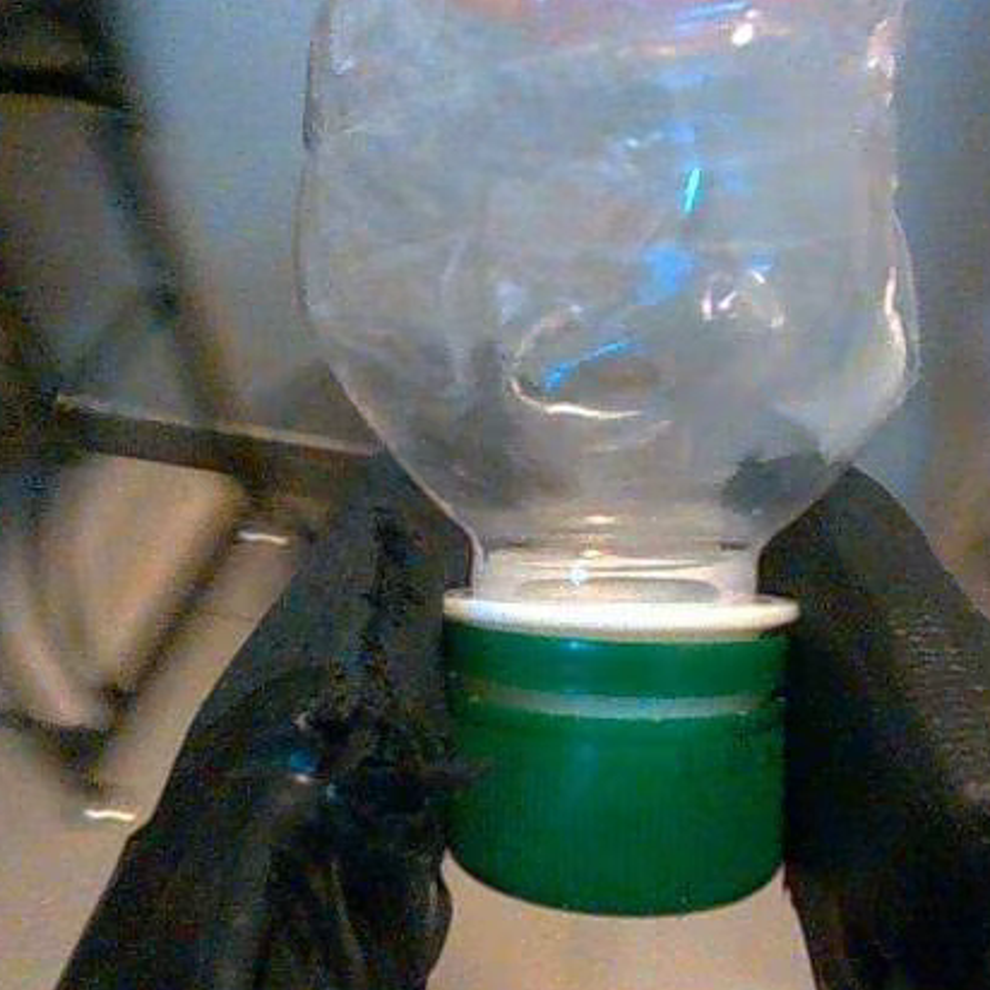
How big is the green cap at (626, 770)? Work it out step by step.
Physical size: about 2.2 cm
Edges: (470, 765), (782, 775)
Apparent size = sqrt((782 - 470)^2 + (775 - 765)^2) = 312 px
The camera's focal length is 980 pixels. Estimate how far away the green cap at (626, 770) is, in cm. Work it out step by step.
Depth = focal length * physical size / apparent size = 980 * 2.2 / 312 = 6.9 cm
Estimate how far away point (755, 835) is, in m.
0.068
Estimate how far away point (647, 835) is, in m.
0.065
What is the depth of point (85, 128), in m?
0.873
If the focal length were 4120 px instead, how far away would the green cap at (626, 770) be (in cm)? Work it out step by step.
Depth = focal length * physical size / apparent size = 4120 * 2.2 / 312 = 29.1 cm
